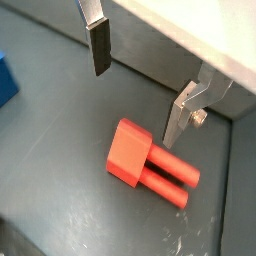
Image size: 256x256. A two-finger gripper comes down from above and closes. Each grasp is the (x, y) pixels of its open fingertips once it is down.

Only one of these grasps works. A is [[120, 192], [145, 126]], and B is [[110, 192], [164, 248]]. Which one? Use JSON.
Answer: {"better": "A", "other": "misses"}

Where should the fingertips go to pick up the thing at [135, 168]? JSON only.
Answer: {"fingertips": [[131, 205], [147, 123]]}

